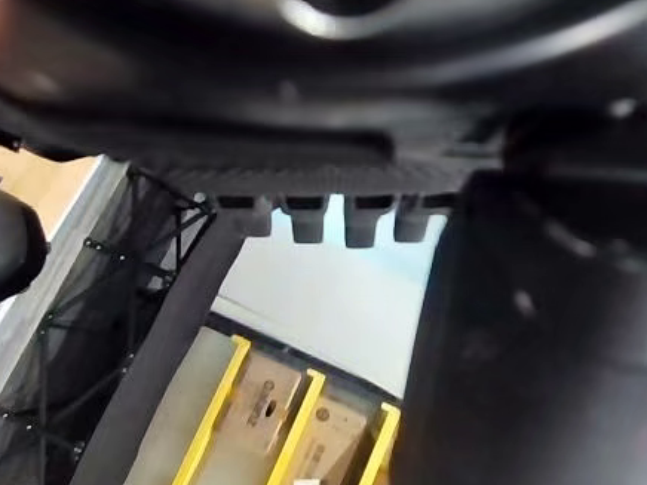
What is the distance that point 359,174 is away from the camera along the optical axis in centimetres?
6.9

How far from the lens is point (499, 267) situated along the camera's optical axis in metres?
0.051

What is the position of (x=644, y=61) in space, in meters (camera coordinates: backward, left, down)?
(-0.049, -0.034, -0.019)

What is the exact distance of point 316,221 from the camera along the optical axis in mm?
112

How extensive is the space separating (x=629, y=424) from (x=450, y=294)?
0.076ft

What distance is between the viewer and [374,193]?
3.21 inches

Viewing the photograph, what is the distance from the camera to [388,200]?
3.68 inches

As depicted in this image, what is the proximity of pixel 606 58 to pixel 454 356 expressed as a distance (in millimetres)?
37

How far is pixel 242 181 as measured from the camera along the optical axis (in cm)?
7.5

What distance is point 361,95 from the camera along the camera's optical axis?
0.055 meters

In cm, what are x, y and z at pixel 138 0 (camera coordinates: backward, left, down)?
(-5.0, 2.0, -2.5)

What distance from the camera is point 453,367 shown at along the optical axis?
0.179 feet

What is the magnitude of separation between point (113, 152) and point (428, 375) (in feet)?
0.176

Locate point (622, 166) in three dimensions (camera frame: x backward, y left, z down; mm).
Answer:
(-48, -32, -8)

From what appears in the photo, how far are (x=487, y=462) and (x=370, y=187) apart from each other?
0.149 feet

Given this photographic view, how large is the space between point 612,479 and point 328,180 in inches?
2.16

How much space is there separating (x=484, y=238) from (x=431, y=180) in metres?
0.018

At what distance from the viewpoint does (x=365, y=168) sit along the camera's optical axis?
0.215 feet
